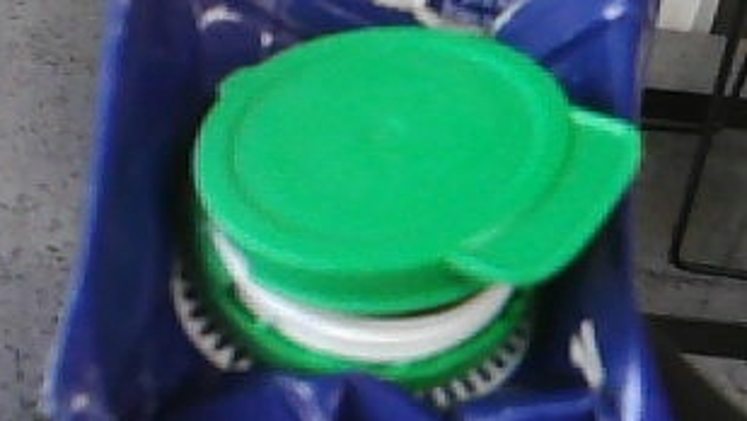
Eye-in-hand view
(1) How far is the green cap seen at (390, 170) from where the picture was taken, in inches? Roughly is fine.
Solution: Estimated at 3 inches.
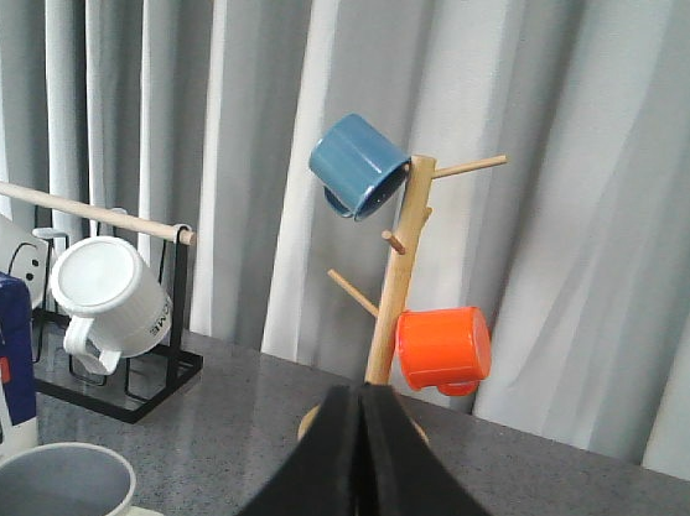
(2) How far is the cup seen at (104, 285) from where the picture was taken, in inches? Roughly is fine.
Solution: Estimated at 20 inches.
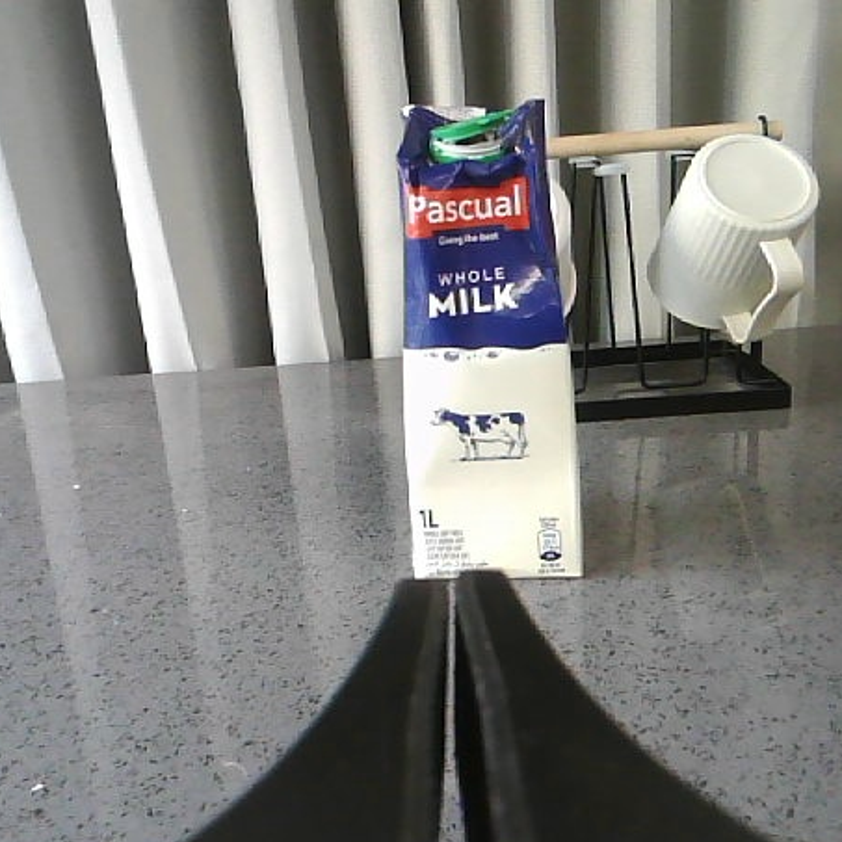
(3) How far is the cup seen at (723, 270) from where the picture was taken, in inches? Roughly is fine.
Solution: Estimated at 21 inches.
